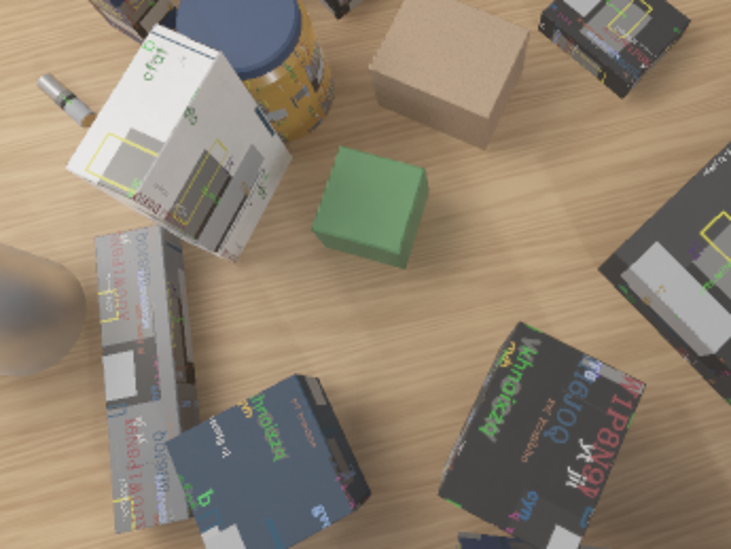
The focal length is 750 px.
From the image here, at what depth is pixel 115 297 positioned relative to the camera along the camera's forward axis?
0.525m

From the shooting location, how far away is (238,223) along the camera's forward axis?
0.528 metres

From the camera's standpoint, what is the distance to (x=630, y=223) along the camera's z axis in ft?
1.737

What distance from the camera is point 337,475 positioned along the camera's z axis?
450mm

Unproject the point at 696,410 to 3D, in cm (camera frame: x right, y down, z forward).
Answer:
(22.5, 9.2, 50.4)

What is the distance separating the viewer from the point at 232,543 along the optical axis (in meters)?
0.452

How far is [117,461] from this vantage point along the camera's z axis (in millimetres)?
507

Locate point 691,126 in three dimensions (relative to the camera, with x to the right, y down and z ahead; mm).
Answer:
(246, -111, 535)

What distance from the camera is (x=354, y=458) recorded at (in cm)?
52.3

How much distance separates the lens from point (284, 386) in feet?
1.517

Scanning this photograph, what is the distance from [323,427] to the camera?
467mm
